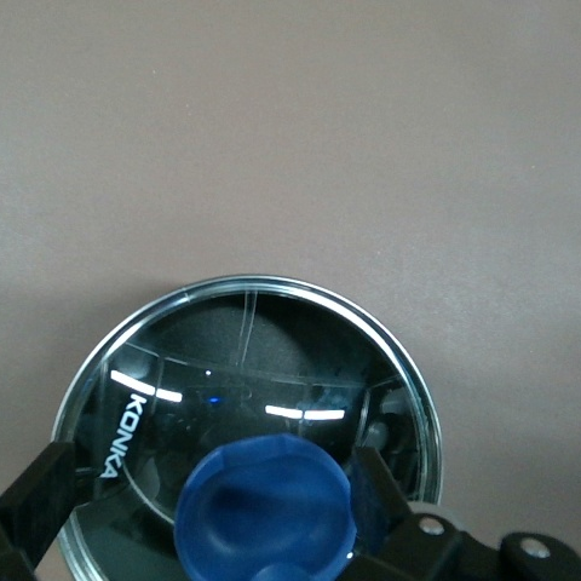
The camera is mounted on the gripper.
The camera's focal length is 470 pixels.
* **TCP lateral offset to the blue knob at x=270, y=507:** Right: 1.9 cm.
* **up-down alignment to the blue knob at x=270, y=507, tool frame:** Down: 0.8 cm.
